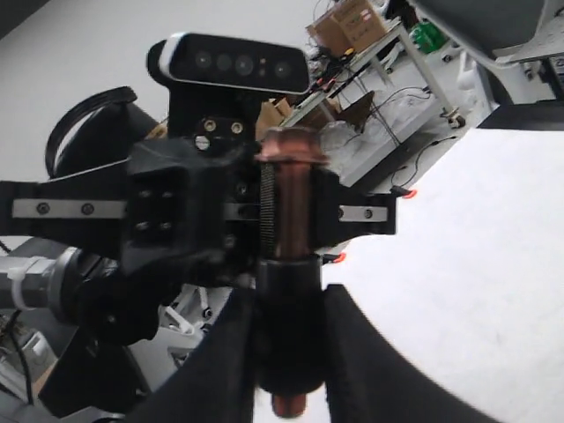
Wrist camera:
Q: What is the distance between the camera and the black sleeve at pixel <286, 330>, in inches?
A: around 4.1 inches
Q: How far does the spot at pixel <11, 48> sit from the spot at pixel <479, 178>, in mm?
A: around 3561 millimetres
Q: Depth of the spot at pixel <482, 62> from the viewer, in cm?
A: around 134.8 centimetres
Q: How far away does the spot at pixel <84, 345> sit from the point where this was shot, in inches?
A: around 41.6 inches
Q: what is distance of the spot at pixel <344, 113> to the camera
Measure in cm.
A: around 295.8 centimetres
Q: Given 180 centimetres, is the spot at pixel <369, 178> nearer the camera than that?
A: no
